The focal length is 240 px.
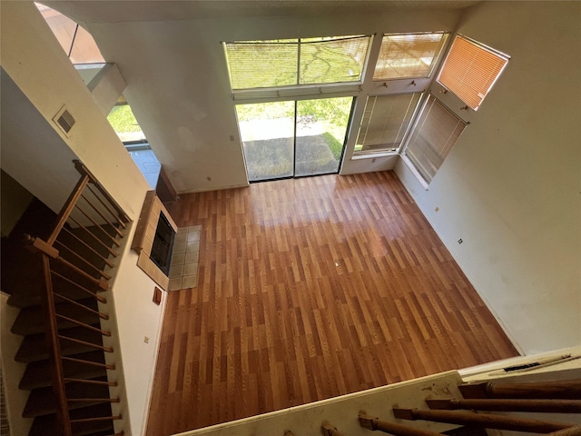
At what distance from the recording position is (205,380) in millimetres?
2883

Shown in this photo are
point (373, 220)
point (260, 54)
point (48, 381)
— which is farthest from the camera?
point (373, 220)

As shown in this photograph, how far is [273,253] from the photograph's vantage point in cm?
405

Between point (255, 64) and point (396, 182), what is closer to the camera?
point (255, 64)

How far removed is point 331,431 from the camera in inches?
55.1

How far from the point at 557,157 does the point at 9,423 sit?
5.42 meters

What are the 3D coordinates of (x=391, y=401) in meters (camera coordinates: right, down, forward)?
(0.64, 1.15, 1.52)

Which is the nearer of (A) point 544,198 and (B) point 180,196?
(A) point 544,198

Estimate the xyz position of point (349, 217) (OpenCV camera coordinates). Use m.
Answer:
(1.11, -0.01, 4.58)

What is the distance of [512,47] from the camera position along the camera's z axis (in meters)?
2.79

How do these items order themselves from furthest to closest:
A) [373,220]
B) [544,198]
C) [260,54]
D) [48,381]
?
[373,220], [260,54], [544,198], [48,381]

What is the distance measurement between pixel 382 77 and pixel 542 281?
3.55m

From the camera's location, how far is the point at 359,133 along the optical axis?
4.75 meters

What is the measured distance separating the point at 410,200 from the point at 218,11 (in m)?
4.38

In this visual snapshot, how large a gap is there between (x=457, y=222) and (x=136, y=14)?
5.16m

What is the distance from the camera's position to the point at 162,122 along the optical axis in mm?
3873

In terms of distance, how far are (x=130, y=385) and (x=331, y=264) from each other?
2.86 metres

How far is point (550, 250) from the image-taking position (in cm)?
263

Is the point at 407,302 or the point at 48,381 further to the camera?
the point at 407,302

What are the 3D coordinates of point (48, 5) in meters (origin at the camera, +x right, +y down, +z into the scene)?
(-2.50, -2.19, 2.49)

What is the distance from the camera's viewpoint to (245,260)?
3.98 metres

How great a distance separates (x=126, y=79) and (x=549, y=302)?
234 inches

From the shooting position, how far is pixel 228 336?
320 centimetres
